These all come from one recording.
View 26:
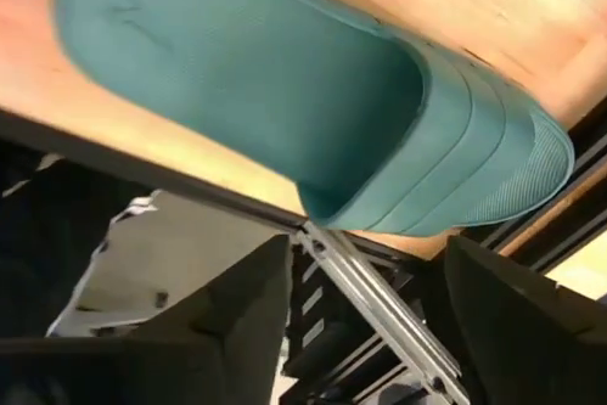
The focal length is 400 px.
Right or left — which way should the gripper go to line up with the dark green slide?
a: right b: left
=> b
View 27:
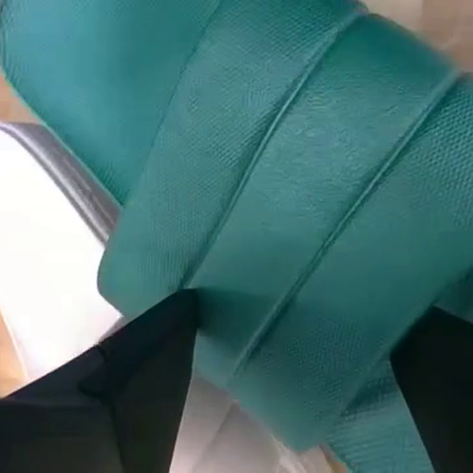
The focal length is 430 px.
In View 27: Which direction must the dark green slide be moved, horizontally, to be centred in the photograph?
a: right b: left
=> b
